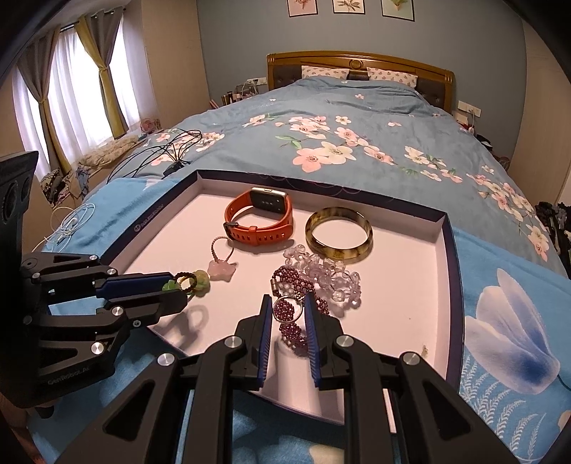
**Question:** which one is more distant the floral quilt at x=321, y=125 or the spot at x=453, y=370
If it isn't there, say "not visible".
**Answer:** The floral quilt at x=321, y=125.

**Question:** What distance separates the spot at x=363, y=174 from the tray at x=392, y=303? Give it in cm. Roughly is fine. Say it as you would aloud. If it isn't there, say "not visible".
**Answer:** Thirty-three centimetres.

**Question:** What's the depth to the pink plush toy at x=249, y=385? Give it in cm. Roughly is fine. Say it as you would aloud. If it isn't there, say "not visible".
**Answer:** not visible

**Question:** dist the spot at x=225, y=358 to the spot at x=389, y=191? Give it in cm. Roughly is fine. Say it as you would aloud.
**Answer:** Thirty-nine centimetres.

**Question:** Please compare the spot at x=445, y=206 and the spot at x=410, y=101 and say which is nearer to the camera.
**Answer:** The spot at x=445, y=206.

